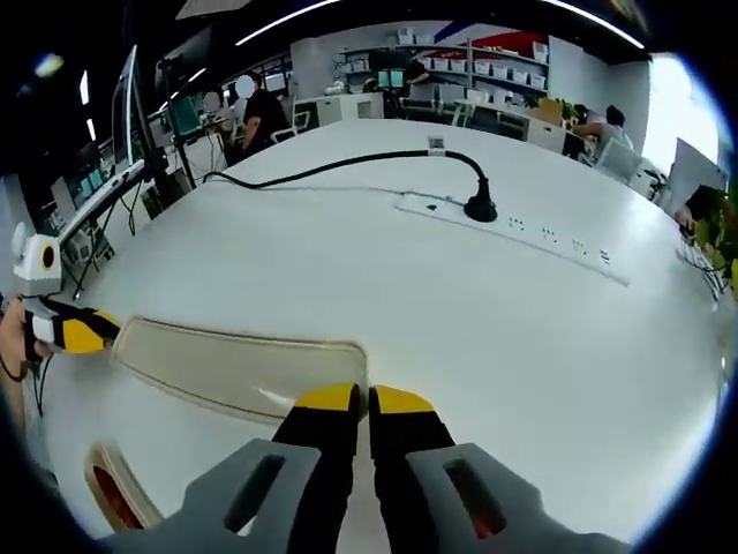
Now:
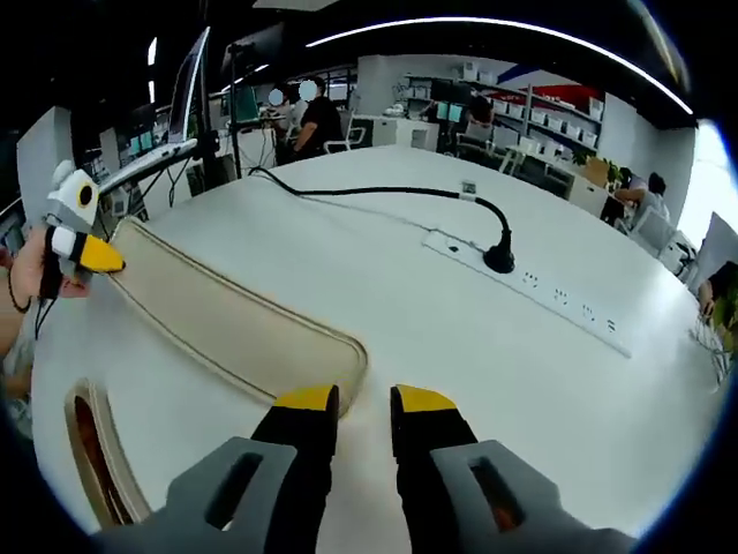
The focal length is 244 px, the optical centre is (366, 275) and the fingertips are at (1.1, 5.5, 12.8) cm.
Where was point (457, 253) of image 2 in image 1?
[435, 210]
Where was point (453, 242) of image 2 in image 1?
[430, 201]
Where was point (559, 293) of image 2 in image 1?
[547, 232]
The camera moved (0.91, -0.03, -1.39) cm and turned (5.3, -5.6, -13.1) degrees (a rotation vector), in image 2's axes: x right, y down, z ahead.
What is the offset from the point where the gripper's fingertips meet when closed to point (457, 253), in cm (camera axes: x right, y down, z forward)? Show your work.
In image 1: (435, 210)
Lens distortion: small
Corrected for the turn = (435, 210) rotated by (-5.3, 5.6, 13.1) degrees = (471, 252)
Parallax in x = 471 - 457 = 14 px
Pixels from centre = 471 - 366 = 105 px
Depth = (focal length × move right - pixels from centre × move ahead) / parallax = (244 × 0.91 - 105 × (-1.39)) / 14 = (222.04 - (-145.95)) / 14 = 367.99 / 14 = 26.3 cm
Right of the camera ≈ 10.3 cm
Down from the camera ≈ -2.6 cm
From the fingertips = (right, down, depth) - fingertips = (10.3, -2.6, 26.3) - (1.1, 5.5, 12.8) = (9.2, -8.1, 13.5) cm
Between the fingers? no
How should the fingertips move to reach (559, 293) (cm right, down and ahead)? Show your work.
In image 1: (547, 232)
Lens distortion: too large to triangulate
Depth by eye ≈ 20.7 cm
Right of the camera ≈ 21.5 cm
Down from the camera ≈ 2.0 cm
From the fingertips = (right, down, depth) - fingertips = (21.5, 2.0, 20.7) - (1.1, 5.5, 12.8) = (20.4, -3.5, 7.9) cm
Between the fingers? no
